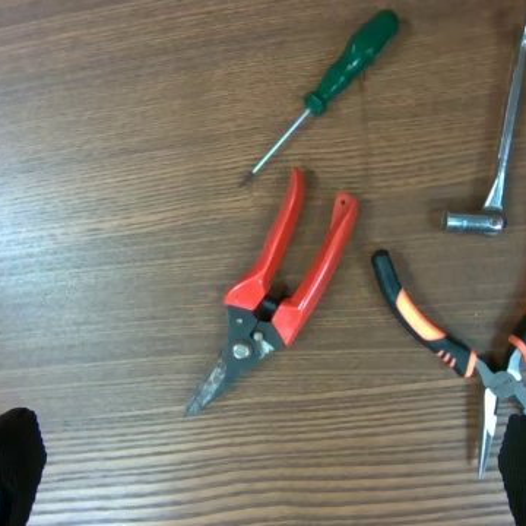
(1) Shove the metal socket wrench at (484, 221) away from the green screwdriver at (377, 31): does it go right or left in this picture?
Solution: right
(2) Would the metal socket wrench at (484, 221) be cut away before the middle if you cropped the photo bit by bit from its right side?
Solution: yes
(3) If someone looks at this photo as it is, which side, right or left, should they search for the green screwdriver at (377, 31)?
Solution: right
